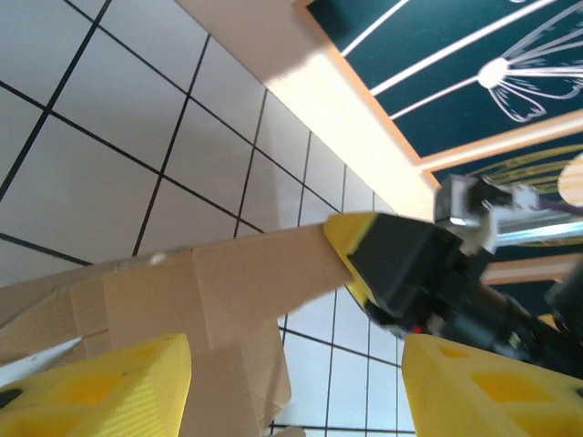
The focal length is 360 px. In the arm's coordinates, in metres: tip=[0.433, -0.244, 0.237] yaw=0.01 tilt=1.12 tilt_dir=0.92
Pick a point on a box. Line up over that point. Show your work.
Box: pixel (221, 293)
Where the gripper would land: (15, 346)
Offset right in the picture ≈ 0.040 m
Offset up in the picture ≈ 0.026 m
Picture right, in the arm's axes = (cos(yaw), sin(yaw)) = (cos(0.01), sin(0.01)) = (1.000, 0.010)
Picture up, in the arm's axes = (-sin(yaw), cos(yaw)) = (-0.010, 1.000)
Move = offset right × picture right + offset up × picture up = 0.040 × (1.000, 0.010) + 0.026 × (-0.010, 1.000) = (0.040, 0.026) m
Goal = tip + move = (0.433, -0.244) + (0.040, 0.026) = (0.473, -0.218) m
Length of the move = √(0.040² + 0.026²) = 0.048 m
Lined up to begin with (within 0.02 m)? 0.048 ≥ 0.02, so no
